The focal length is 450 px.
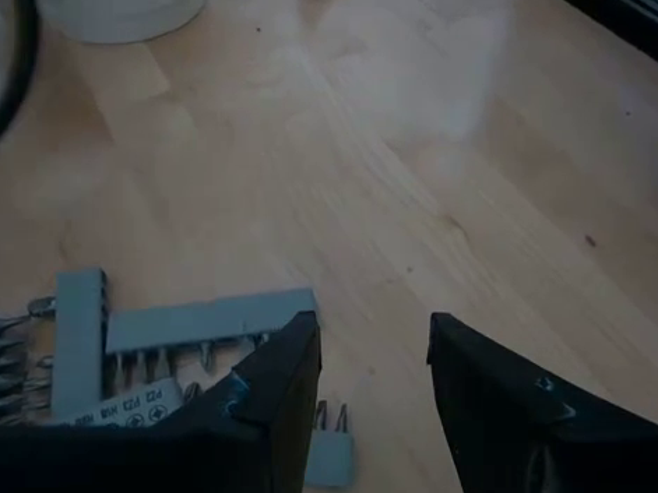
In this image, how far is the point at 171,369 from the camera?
0.178m

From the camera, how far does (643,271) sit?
8.39 inches

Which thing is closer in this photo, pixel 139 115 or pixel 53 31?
pixel 139 115

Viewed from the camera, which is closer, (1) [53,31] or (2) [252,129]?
(2) [252,129]

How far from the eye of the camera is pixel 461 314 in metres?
0.197

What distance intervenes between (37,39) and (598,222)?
35.4 cm

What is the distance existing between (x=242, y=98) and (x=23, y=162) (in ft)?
0.399

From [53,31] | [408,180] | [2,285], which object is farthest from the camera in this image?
[53,31]

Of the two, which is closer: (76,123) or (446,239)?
(446,239)

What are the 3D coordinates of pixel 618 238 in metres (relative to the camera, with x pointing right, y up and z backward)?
(0.144, 0.004, -0.223)

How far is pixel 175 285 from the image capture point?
20.0 centimetres

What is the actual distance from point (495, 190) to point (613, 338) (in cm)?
8.9

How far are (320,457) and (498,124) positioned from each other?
208 mm

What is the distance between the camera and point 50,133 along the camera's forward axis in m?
0.247

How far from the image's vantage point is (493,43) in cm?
31.0

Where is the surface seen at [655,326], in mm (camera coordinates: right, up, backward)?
(145, -35, -198)

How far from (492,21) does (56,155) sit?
0.979ft

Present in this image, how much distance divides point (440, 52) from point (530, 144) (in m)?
0.093

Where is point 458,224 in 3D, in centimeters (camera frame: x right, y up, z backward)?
(6.4, 1.1, -22.4)

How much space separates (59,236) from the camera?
0.211 m

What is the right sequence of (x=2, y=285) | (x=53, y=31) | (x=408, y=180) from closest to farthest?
(x=2, y=285), (x=408, y=180), (x=53, y=31)

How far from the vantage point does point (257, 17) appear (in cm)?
31.5

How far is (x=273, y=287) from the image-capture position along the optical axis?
201 mm
